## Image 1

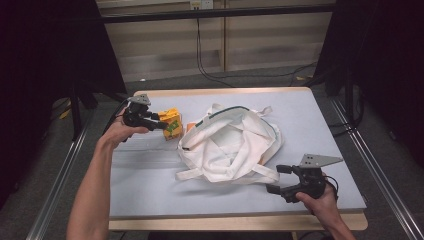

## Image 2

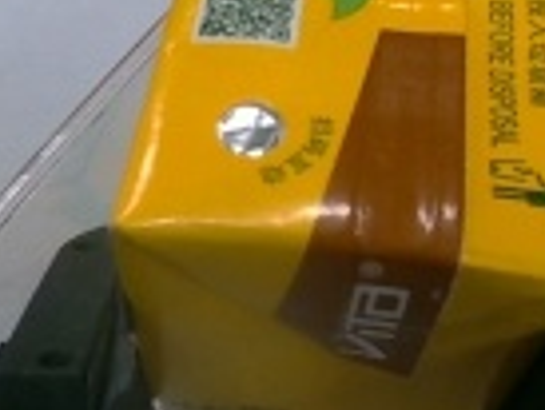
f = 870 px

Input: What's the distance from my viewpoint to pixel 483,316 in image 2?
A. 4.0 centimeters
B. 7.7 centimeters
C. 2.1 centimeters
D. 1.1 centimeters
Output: B
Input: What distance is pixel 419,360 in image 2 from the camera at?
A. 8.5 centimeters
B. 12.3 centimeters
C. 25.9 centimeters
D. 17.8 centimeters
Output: A
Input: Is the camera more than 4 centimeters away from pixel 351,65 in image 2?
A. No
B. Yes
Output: B
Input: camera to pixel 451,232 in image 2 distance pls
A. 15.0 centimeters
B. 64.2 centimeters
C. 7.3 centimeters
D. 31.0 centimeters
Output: C
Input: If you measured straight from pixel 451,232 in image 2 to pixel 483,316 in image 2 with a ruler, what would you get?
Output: 1.0 centimeters
